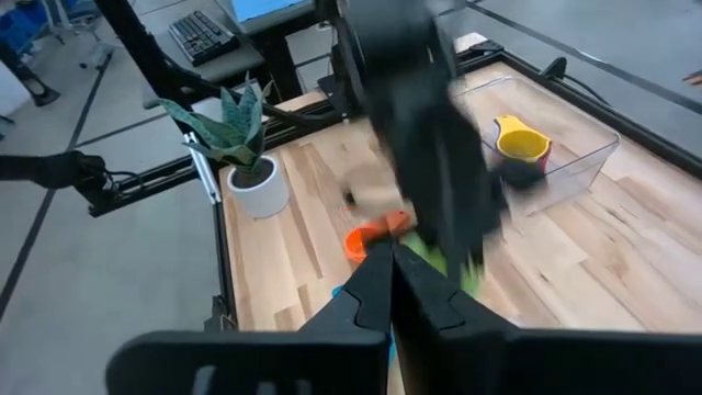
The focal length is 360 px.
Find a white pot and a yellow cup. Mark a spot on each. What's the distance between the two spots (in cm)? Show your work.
White pot: at (264, 198), depth ≈ 63.5 cm
Yellow cup: at (522, 144), depth ≈ 58.3 cm
Difference across the image ≈ 44.4 cm
Depth difference = 63.5 − 58.3 = 5.2 cm
Distance = √(difference across the image² + depth difference²) = √(44.4² + 5.2²) = 44.7 cm
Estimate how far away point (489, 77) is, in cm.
84.3
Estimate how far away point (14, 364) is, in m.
1.579
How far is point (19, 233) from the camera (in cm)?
220.7
